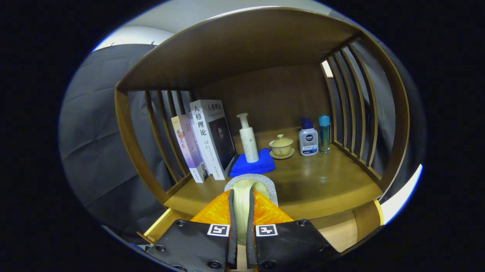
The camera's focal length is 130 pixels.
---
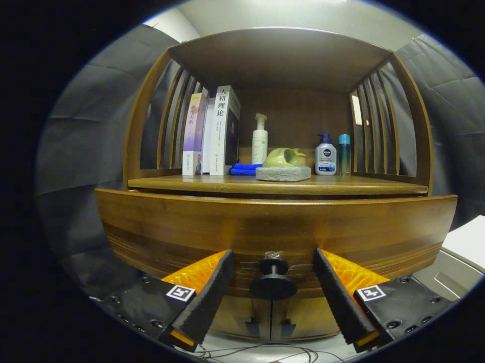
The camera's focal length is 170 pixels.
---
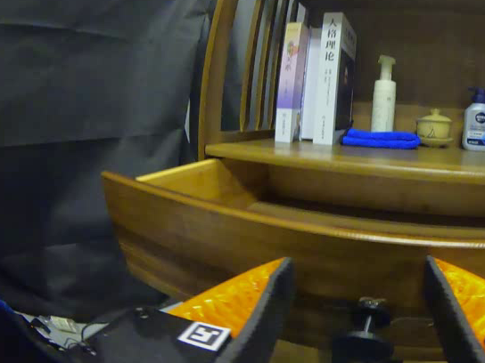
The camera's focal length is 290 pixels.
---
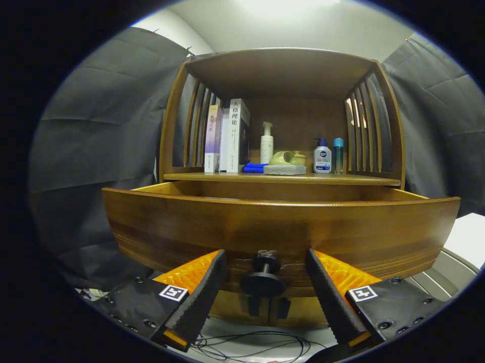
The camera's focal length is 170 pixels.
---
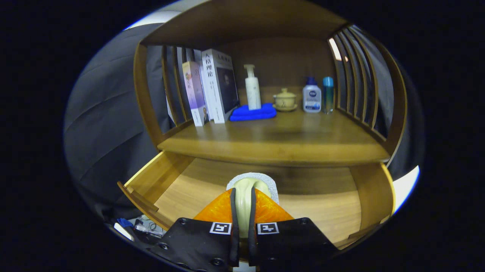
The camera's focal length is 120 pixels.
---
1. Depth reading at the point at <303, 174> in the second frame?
About 25.1 cm.
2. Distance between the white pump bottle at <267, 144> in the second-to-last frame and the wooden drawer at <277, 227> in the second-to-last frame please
About 44.2 cm.
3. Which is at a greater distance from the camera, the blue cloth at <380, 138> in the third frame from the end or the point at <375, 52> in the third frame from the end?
The point at <375, 52> in the third frame from the end.
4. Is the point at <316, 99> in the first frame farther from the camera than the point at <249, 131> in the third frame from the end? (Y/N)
N.
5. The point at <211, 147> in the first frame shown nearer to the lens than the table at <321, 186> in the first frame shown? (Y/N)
N.
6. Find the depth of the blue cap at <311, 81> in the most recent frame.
About 30.8 cm.
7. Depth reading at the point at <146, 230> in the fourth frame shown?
About 17.9 cm.
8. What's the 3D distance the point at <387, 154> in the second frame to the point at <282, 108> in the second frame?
About 38.8 cm.
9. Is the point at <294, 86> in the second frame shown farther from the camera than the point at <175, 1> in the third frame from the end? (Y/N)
N.
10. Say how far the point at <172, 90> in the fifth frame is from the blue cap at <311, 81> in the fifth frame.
About 43.8 cm.
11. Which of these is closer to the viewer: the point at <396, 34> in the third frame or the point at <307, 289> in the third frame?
The point at <307, 289> in the third frame.
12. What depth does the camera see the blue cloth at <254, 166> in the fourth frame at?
About 49.1 cm.
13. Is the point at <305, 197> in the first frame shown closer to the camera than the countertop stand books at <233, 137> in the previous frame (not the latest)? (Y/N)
Y.
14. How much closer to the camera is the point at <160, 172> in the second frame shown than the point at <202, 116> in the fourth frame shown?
16.3 cm.
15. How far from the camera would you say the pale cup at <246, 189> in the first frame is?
About 12.3 cm.
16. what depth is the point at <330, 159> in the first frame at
About 31.6 cm.
